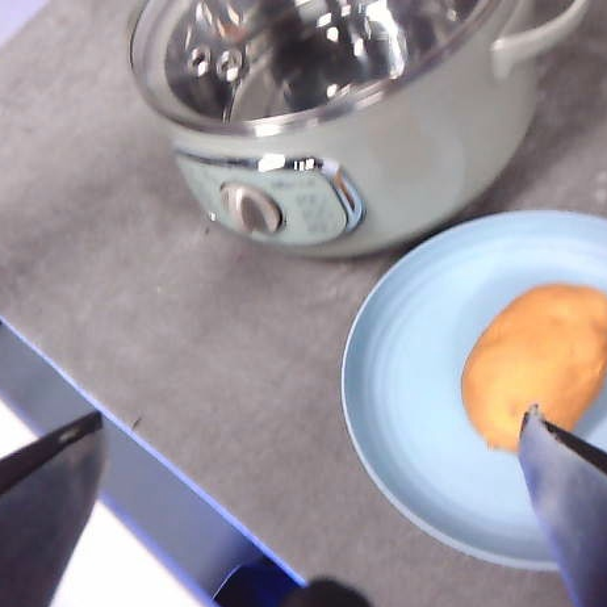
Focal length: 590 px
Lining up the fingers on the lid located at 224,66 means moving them sixty-three millimetres left and eighty-three millimetres up.
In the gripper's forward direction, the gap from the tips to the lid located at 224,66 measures three hundred thirty-four millimetres.
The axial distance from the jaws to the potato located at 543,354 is one hundred thirty-four millimetres.
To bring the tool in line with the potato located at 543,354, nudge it right.
